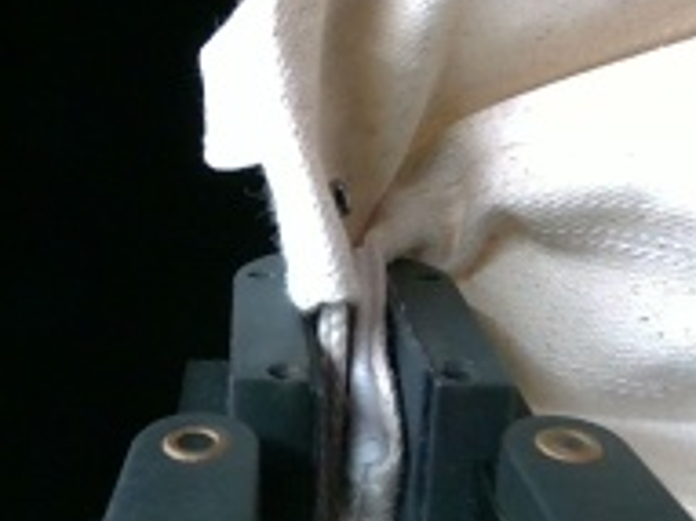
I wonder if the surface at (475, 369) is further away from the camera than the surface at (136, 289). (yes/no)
No
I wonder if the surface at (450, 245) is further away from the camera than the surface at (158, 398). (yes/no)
No
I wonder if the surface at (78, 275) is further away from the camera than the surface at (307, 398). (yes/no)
Yes
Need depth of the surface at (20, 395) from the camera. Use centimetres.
About 116.2 centimeters
